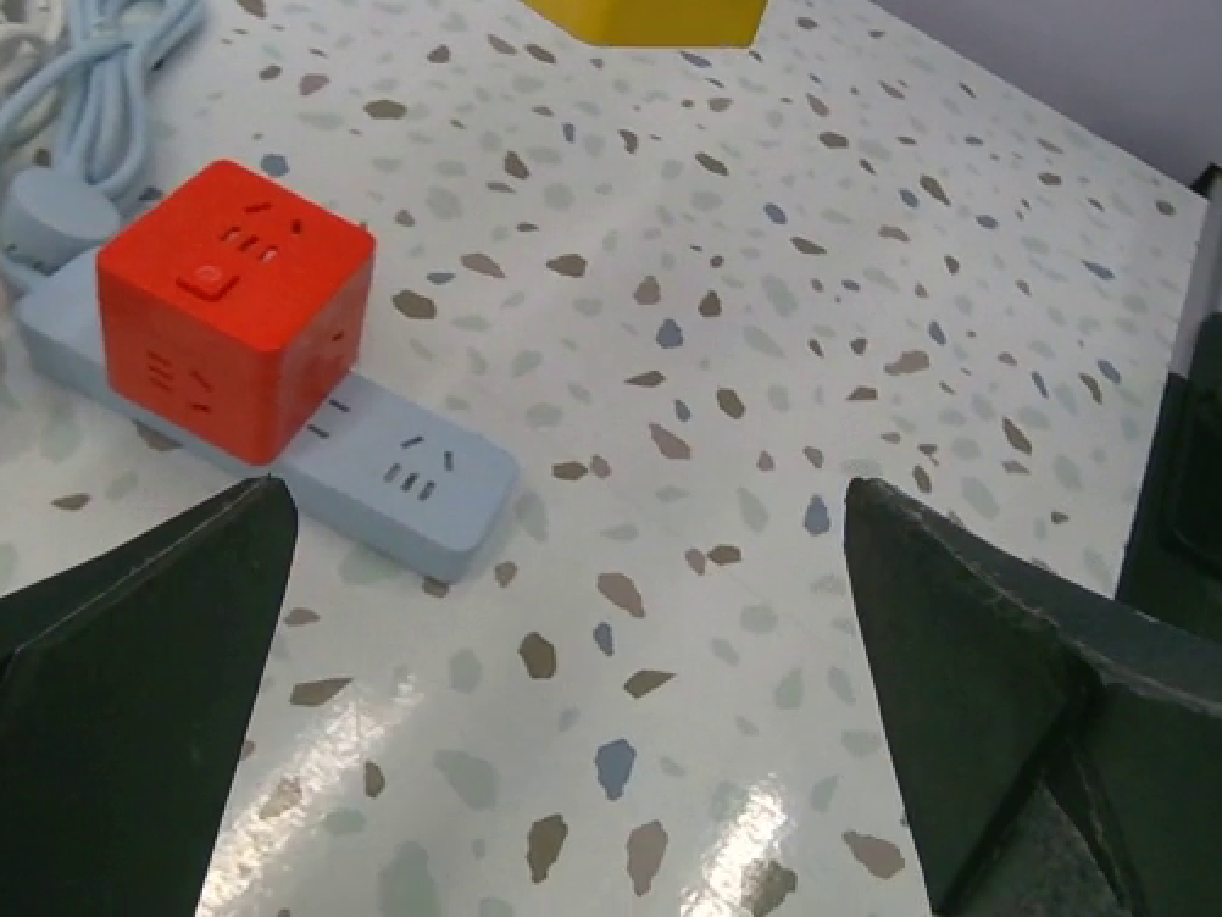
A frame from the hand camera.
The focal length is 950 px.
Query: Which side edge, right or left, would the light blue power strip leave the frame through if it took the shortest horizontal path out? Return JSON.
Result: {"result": "left"}
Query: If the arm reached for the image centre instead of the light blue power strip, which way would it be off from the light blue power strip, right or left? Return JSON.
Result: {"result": "right"}
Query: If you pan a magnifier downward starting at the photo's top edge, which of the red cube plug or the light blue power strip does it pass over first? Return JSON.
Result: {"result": "the red cube plug"}
